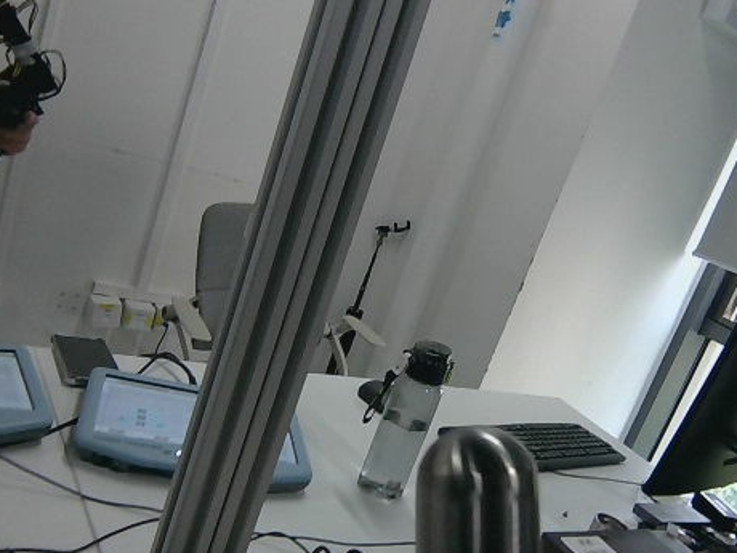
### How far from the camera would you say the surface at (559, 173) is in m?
2.35 m

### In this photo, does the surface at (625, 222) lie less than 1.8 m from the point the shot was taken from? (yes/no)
No

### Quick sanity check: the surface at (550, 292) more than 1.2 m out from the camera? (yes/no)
Yes

